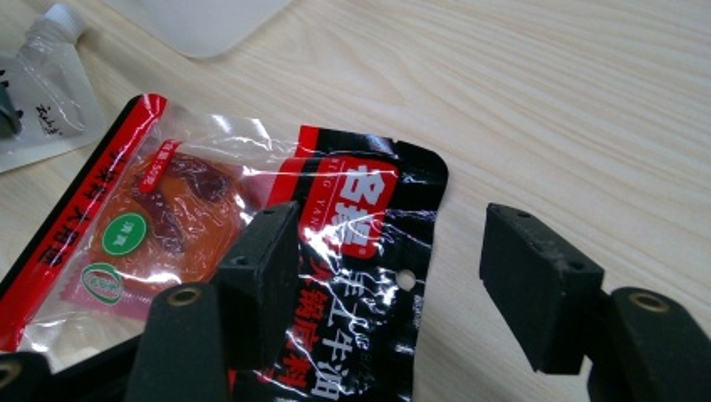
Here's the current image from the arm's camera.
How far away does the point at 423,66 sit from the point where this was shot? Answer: ~19.9 centimeters.
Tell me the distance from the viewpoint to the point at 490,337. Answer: ~13.4 centimeters.
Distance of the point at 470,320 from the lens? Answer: ~13.7 centimeters.
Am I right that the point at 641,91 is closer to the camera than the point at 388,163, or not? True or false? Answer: False.
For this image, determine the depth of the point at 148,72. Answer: ~20.6 centimeters.
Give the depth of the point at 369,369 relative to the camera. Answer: ~12.3 centimeters.
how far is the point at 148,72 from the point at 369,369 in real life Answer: ~19.7 centimeters.
